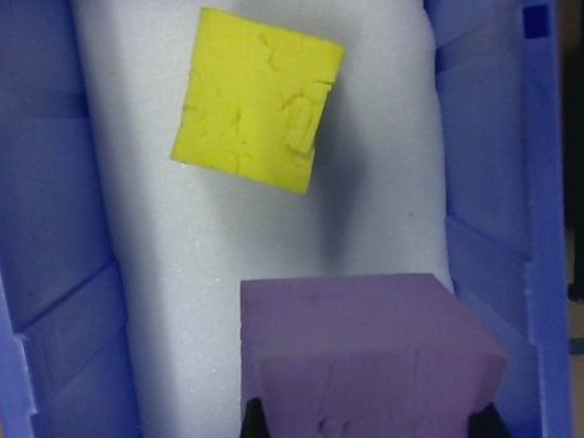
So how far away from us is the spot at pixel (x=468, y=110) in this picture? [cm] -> 26.1 cm
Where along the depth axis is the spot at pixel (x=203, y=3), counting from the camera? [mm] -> 297 mm
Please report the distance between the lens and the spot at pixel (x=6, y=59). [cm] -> 23.5 cm
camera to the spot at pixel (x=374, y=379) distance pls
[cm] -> 13.7 cm
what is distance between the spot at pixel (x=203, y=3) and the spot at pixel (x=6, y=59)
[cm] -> 10.0 cm
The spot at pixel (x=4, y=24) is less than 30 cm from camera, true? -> yes
